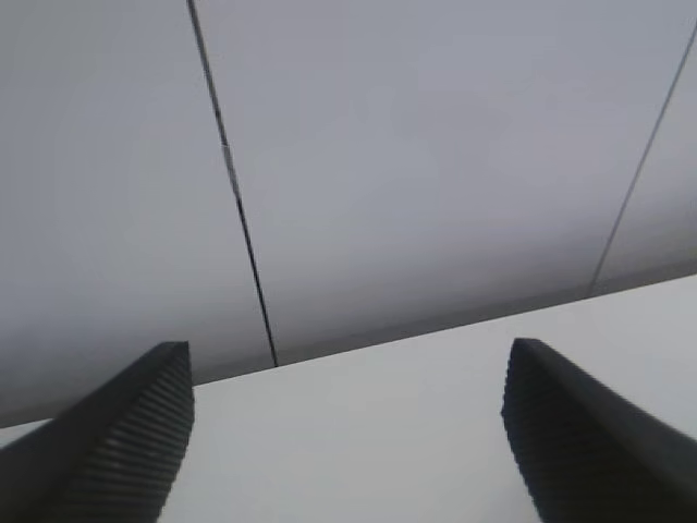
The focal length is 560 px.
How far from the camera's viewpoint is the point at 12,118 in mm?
362

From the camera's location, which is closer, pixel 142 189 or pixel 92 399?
pixel 92 399

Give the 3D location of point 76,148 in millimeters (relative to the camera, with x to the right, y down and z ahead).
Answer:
(-191, -67, 388)

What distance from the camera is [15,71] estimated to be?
0.344 metres

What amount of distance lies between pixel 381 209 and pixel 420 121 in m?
0.092

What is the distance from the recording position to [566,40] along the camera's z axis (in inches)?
17.66

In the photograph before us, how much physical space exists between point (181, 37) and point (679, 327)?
506mm

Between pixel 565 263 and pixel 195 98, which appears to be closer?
pixel 195 98

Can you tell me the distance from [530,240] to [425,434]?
0.251 meters

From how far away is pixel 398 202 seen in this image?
0.514 metres

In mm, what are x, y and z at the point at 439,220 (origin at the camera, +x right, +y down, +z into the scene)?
(82, -26, 547)

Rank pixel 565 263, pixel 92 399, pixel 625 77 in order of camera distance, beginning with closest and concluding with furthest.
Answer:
pixel 92 399 → pixel 625 77 → pixel 565 263

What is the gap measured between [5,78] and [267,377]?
1.001 feet

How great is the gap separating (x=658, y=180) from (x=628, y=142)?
81 mm

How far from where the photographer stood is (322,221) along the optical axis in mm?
505

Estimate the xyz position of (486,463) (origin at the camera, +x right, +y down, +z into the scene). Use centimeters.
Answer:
(10.4, 17.3, 45.1)

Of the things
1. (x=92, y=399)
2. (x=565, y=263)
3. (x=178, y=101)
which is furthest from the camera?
(x=565, y=263)

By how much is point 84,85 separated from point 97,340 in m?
0.257

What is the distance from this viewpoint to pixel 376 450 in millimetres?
460

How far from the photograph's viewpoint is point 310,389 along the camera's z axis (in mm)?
500

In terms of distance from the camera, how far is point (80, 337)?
0.513 metres

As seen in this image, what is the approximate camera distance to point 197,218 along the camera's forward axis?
1.511 ft
